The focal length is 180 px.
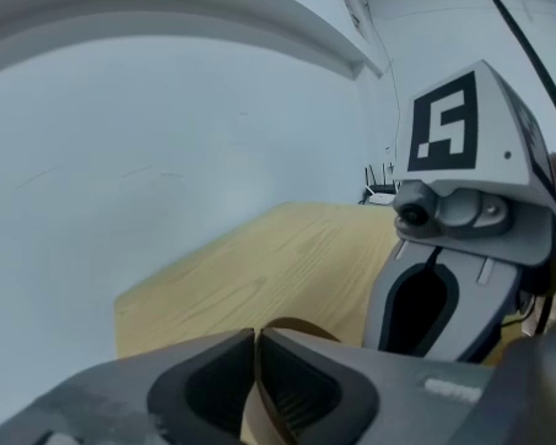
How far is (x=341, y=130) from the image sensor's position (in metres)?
0.938

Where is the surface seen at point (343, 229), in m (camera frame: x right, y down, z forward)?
(0.149, 0.016, 0.419)

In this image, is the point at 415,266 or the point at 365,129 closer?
the point at 415,266

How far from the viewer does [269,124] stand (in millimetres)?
588

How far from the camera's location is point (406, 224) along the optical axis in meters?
0.119

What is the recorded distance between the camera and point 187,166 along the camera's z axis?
41.6 centimetres

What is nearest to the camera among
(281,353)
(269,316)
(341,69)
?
(281,353)

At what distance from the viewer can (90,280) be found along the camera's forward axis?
0.267 meters

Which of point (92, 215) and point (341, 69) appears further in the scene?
point (341, 69)

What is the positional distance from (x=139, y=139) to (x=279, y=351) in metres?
0.464

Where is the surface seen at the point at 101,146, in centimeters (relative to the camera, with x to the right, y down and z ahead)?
(-35.6, -16.6, 26.6)

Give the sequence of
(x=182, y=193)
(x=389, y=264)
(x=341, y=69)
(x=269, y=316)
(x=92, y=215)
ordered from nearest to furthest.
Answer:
(x=389, y=264) < (x=269, y=316) < (x=92, y=215) < (x=182, y=193) < (x=341, y=69)

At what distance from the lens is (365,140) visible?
1168 millimetres

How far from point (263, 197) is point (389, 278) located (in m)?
0.511

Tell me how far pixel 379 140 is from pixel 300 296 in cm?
149.7

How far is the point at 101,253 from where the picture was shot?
286mm

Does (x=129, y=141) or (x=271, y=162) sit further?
(x=271, y=162)

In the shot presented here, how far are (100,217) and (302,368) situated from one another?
44.3 cm

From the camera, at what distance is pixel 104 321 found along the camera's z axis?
0.286m

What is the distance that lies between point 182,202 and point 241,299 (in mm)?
291

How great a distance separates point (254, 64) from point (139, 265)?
697mm

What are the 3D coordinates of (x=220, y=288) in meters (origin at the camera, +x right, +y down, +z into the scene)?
(-0.098, 0.115, 0.296)

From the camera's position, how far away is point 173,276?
352 millimetres
